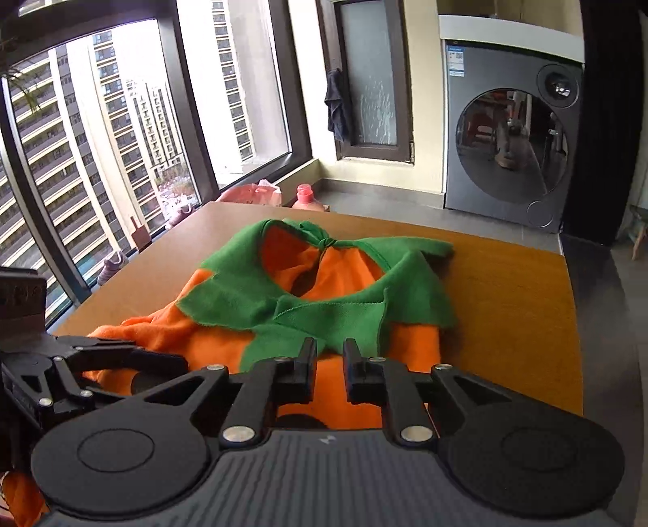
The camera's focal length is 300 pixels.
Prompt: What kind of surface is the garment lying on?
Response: It is lying on a brown, wood-coloured tabletop.

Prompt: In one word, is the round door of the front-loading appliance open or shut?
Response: Shut

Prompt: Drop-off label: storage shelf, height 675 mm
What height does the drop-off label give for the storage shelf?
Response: 675 mm

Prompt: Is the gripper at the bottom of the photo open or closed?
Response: Open

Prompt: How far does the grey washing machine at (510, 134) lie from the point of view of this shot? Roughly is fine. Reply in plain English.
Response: From the lens, the grey washing machine at (510, 134) is about 103 centimeters away.

